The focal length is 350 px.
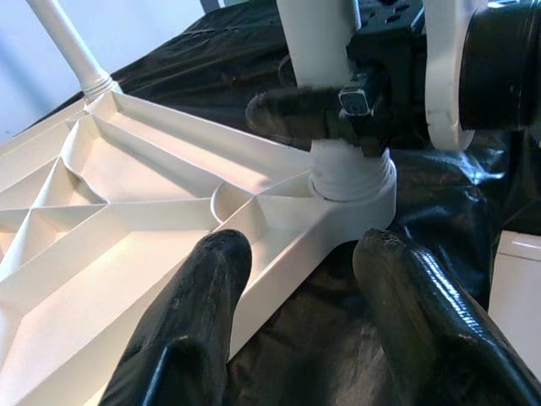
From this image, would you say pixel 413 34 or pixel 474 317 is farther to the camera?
pixel 413 34

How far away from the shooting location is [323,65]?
0.157 m

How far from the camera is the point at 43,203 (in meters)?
0.294

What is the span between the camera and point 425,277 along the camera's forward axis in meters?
0.069

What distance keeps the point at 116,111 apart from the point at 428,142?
0.453 metres

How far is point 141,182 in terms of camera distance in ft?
1.035

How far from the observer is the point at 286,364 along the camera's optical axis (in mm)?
171

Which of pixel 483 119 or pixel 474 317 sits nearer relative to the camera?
pixel 474 317

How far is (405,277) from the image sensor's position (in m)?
0.072

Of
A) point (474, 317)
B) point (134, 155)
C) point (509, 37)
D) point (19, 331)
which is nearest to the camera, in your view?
point (474, 317)

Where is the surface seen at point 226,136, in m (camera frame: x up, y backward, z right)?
(0.055, -0.292, -0.039)

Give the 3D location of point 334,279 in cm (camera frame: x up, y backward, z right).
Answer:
(-4.3, -19.4, 3.4)

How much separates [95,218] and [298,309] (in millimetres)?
164

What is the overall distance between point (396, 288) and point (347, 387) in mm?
101

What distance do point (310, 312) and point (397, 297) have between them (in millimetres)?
118

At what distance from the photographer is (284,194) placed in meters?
0.221

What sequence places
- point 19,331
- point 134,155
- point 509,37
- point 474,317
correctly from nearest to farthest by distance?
point 474,317
point 509,37
point 19,331
point 134,155

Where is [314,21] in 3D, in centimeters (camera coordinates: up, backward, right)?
(7.7, -14.7, 1.7)

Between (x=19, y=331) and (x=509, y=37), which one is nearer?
(x=509, y=37)

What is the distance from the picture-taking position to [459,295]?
6.4 centimetres

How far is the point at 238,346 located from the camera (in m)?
0.180

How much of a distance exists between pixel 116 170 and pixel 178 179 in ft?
0.343

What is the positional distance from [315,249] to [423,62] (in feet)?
0.355
